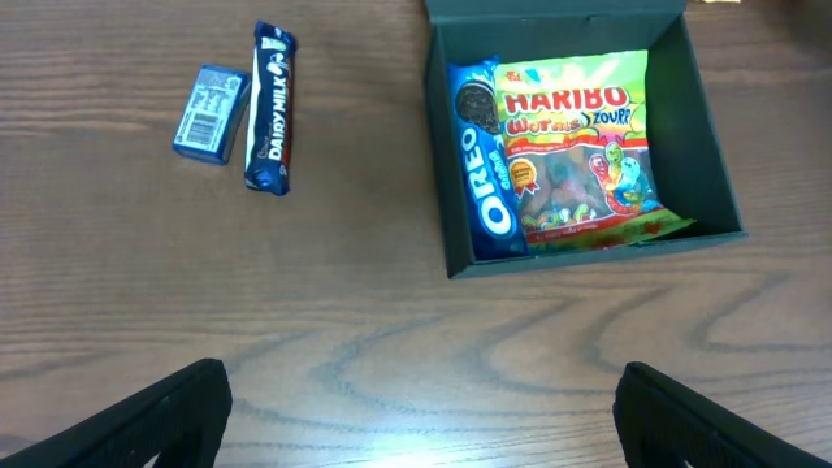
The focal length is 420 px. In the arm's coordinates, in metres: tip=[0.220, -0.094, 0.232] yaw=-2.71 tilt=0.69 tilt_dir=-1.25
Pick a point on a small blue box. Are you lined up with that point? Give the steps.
Small blue box: pixel (212, 116)
Where the gripper would land if lowered straight down: (389, 348)
Error right in the image: about -0.147 m
Error up in the image: about 0.179 m
Image right, in the arm's axes = (cos(yaw), sin(yaw)) = (cos(-2.71), sin(-2.71)) = (-0.908, -0.418)
Image up, in the arm's axes = (-sin(yaw), cos(yaw)) = (0.418, -0.908)
Move = error right * image right + error up * image up = -0.147 * (-0.908, -0.418) + 0.179 * (0.418, -0.908) = (0.208, -0.101) m
Goal = tip + move = (0.220, -0.094) + (0.208, -0.101) = (0.428, -0.195) m
Distance to move = sqrt(0.208^2 + (-0.101)^2) = 0.231 m
Lined up (within 0.02 m)? 0.231 >= 0.02, so no
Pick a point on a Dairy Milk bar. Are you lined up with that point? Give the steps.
Dairy Milk bar: pixel (271, 109)
Where the gripper would land if lowered straight down: (389, 348)
Error right in the image: about -0.101 m
Error up in the image: about 0.185 m
Image right, in the arm's axes = (cos(yaw), sin(yaw)) = (cos(-2.71), sin(-2.71)) = (-0.908, -0.418)
Image up, in the arm's axes = (-sin(yaw), cos(yaw)) = (0.418, -0.908)
Move = error right * image right + error up * image up = -0.101 * (-0.908, -0.418) + 0.185 * (0.418, -0.908) = (0.169, -0.126) m
Goal = tip + move = (0.220, -0.094) + (0.169, -0.126) = (0.389, -0.220) m
Distance to move = sqrt(0.169^2 + (-0.126)^2) = 0.211 m
Lined up (within 0.02 m)? 0.211 >= 0.02, so no
